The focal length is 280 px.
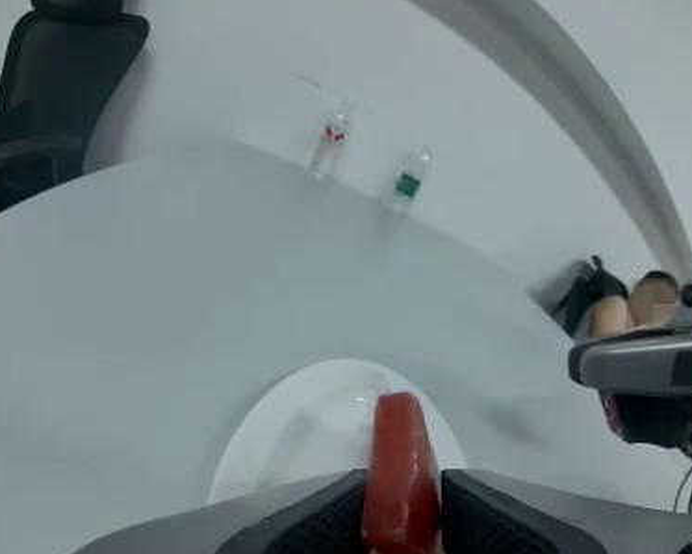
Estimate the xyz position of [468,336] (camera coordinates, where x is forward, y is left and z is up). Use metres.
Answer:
(0.315, -0.149, -0.070)

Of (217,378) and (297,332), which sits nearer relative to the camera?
(217,378)

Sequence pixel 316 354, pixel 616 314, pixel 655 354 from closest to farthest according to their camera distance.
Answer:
pixel 655 354 < pixel 316 354 < pixel 616 314

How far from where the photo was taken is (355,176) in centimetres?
88.3

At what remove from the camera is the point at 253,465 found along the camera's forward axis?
0.10 m

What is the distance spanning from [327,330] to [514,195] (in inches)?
39.24

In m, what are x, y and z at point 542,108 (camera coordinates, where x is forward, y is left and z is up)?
(0.771, -0.626, 0.614)

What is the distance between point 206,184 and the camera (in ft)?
1.28

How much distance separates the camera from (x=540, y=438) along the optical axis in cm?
19.1

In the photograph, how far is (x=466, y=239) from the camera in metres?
0.99

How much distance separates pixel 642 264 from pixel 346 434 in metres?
1.88

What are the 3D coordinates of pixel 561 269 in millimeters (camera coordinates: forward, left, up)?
(1060, -967, 74)

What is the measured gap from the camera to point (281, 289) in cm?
23.9

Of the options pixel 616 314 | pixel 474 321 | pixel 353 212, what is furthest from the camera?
pixel 616 314

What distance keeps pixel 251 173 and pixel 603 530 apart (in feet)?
2.01

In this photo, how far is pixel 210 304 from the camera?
0.622 ft

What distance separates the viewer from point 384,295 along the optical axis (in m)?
0.31

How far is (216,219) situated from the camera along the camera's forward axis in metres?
0.31

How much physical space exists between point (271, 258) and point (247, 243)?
0.103ft

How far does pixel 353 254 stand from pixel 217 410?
0.919ft

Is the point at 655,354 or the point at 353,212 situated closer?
the point at 655,354

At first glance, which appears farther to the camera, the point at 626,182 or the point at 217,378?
the point at 626,182

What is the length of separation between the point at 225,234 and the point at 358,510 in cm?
27.4
